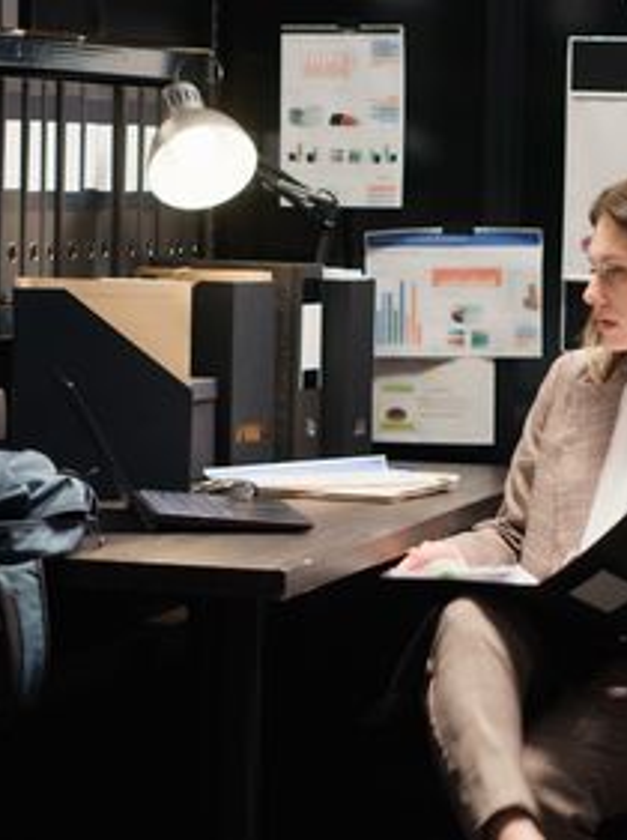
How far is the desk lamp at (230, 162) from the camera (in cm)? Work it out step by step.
Edge pixels: (153, 139), (339, 209)
True size ~ 31.1 cm
Size in the image = sqrt((339 - 153)**2 + (209 - 139)**2) = 199 px
Focal length ~ 2440 px
Depth = focal length * true size / size in the image = 2440 * 31.1 / 199 = 381.3 cm
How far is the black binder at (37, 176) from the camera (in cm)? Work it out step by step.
Edge pixels: (42, 80), (38, 276)
True size ~ 30.4 cm
Size in the image = sqrt((42 - 38)**2 + (276 - 80)**2) = 196 px
Depth = focal length * true size / size in the image = 2440 * 30.4 / 196 = 378.4 cm
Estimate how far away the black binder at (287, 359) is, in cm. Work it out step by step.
Edge pixels: (275, 260), (275, 458)
True size ~ 31.9 cm
Size in the image = 458 - 260 = 198 px
Depth = focal length * true size / size in the image = 2440 * 31.9 / 198 = 393.1 cm
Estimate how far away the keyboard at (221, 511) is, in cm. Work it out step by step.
Edge pixels: (134, 509), (306, 516)
True size ~ 23.5 cm
Size in the image = sqrt((306 - 134)**2 + (516 - 509)**2) = 172 px
Depth = focal length * true size / size in the image = 2440 * 23.5 / 172 = 333.4 cm
